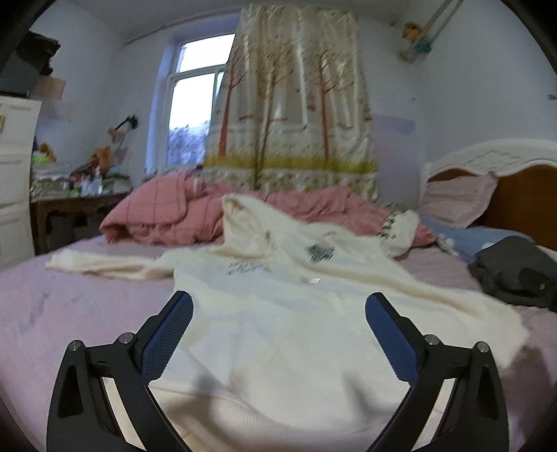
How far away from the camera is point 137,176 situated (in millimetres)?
1482

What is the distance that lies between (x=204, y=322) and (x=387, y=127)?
1.69 m

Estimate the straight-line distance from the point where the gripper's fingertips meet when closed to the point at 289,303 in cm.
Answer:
20.9

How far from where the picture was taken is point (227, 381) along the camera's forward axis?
160 mm

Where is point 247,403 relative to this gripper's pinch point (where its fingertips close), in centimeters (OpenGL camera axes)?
(-2.5, -11.2, -0.9)

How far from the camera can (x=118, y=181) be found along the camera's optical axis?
52.17 inches

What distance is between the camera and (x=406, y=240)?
609 mm

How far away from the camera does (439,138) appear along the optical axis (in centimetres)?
112.8

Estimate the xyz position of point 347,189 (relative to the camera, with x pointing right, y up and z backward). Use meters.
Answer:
(0.348, 0.213, -0.999)

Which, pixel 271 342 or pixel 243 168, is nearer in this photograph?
pixel 271 342

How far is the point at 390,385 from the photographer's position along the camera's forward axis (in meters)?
0.15

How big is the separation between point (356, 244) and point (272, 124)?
1.07m

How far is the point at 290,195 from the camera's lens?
0.95 metres

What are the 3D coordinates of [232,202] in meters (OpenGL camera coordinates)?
(-0.167, 0.116, -0.794)

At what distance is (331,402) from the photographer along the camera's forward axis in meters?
0.14

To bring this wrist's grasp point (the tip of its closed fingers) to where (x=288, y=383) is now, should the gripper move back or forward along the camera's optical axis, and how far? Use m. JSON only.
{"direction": "forward", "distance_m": 0.036}

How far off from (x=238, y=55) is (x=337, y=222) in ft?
4.65

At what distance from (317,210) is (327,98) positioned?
94.9 centimetres

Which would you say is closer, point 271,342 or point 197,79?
point 271,342

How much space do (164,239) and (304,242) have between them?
0.51 m

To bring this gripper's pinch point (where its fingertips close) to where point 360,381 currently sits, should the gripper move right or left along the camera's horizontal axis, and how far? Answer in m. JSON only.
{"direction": "right", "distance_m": 0.084}

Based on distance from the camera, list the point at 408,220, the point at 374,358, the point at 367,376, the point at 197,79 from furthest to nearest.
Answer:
the point at 197,79 → the point at 408,220 → the point at 374,358 → the point at 367,376

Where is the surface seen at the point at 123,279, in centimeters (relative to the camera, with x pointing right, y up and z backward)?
(-35.4, -10.8, -39.3)

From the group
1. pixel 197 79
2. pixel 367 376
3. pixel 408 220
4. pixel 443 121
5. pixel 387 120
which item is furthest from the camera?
pixel 197 79

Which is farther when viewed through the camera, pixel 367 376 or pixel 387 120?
pixel 387 120

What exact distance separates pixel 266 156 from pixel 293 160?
0.18 metres

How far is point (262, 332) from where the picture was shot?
9.58 inches
